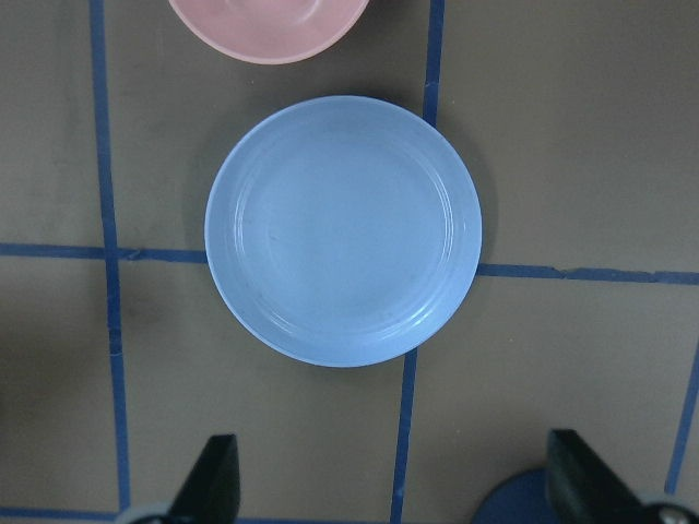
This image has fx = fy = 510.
### Under 17 inches from my fingertips to the pink plate at (258, 32)?
yep

### Under 20 inches from my fingertips to the blue plate at (343, 226)?
yep

